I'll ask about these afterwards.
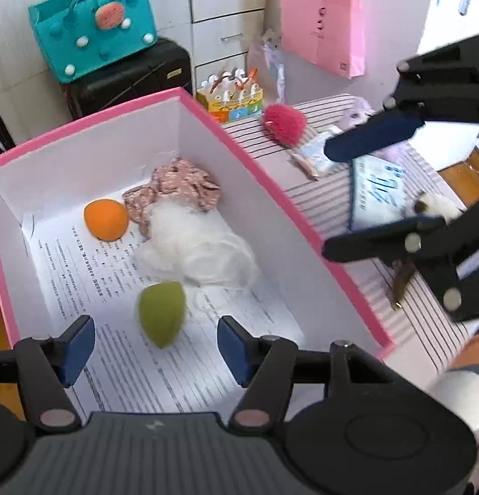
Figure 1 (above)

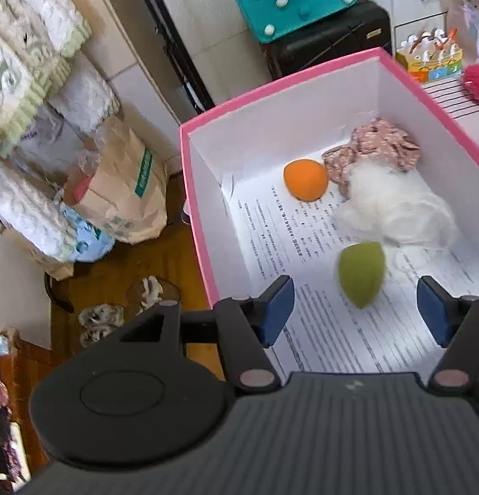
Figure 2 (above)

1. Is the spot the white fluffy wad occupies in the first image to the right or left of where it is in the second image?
left
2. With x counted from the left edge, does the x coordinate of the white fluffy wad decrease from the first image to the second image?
no
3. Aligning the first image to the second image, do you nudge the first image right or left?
right
